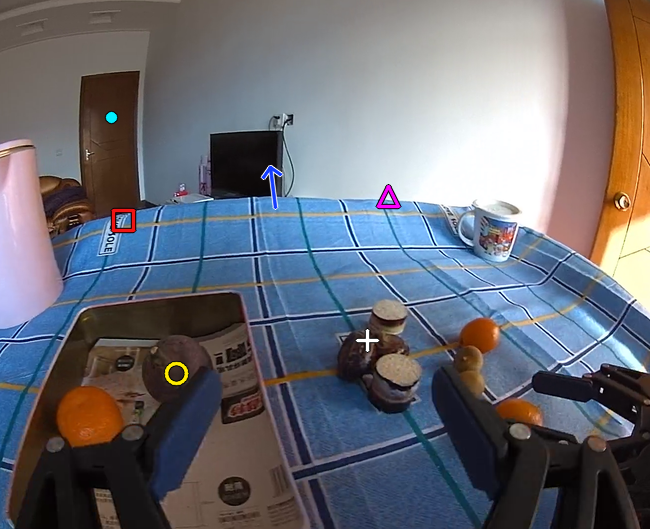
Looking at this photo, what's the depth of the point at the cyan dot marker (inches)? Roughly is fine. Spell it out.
One hundred eighteen inches.
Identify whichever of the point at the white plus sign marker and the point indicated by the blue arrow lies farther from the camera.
The point indicated by the blue arrow.
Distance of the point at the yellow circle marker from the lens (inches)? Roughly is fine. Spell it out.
Six inches.
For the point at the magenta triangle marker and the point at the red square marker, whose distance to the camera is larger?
The point at the magenta triangle marker.
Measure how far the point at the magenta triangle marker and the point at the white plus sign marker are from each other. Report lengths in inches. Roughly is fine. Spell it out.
Fifty-two inches.
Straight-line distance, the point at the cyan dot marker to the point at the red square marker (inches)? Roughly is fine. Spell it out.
One hundred sixty-three inches.
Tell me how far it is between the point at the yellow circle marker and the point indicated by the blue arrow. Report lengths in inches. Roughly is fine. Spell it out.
Sixty-four inches.
